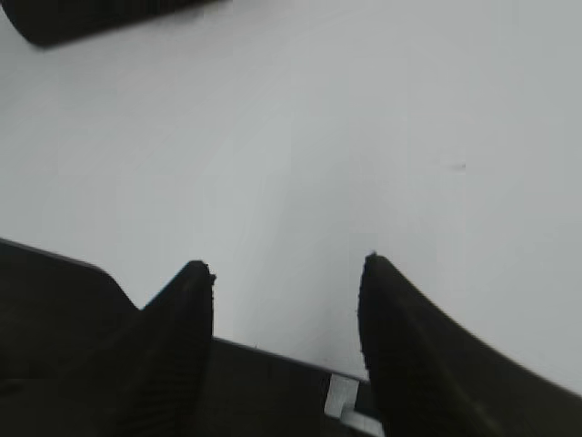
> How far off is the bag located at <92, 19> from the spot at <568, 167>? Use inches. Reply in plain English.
In the real scene, the spot at <568, 167> and the bag located at <92, 19> are separated by 16.1 inches, point to point.
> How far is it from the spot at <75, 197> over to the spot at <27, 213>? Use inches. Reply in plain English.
distance from the spot at <75, 197> to the spot at <27, 213> is roughly 1.3 inches
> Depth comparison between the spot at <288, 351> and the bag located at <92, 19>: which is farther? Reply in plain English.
Of the spot at <288, 351> and the bag located at <92, 19>, the one with the larger depth is the bag located at <92, 19>.
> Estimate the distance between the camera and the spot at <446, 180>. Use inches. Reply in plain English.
The distance from the camera to the spot at <446, 180> is 14.3 inches.
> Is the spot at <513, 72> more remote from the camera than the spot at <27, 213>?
yes
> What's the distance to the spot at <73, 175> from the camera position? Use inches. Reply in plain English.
The distance between the lens and the spot at <73, 175> is 13.5 inches.
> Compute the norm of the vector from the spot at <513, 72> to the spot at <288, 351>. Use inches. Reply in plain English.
The spot at <513, 72> and the spot at <288, 351> sit about 12.4 inches from each other.
